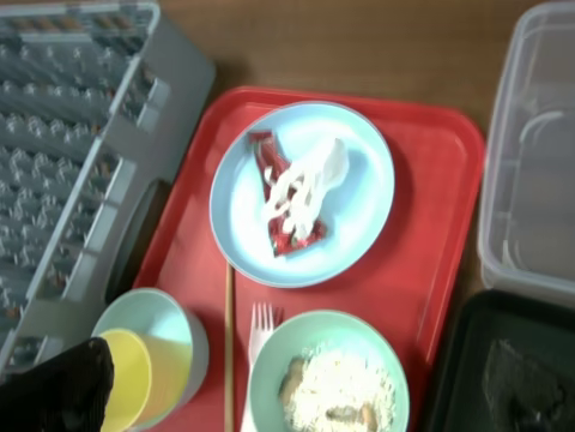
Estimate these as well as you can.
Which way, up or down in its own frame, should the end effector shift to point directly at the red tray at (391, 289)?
down
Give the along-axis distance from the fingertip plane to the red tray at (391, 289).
around 8.0 in
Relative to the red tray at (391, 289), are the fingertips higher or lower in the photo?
lower
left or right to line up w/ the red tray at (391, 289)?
right
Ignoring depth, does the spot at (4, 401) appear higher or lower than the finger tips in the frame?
lower
